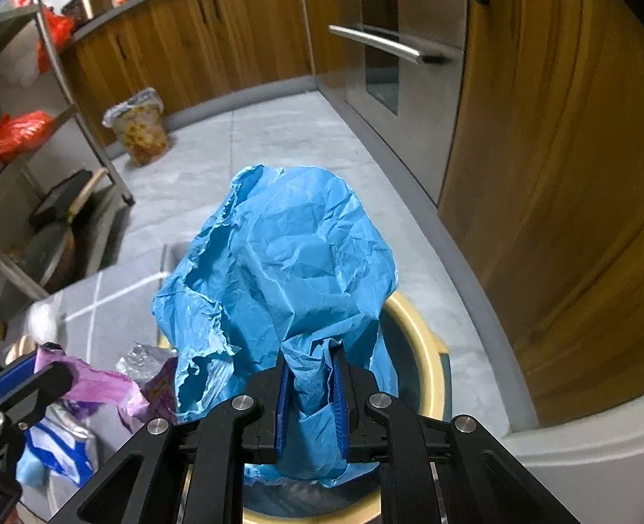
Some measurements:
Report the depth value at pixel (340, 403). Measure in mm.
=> 77 mm.
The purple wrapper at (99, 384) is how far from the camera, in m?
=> 0.098 m.
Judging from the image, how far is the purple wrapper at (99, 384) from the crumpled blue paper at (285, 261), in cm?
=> 11.7 cm.
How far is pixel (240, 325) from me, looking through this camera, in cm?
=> 13.0 cm.
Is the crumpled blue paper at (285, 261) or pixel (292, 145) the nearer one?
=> The crumpled blue paper at (285, 261).
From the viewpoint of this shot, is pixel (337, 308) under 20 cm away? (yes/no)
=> Yes.
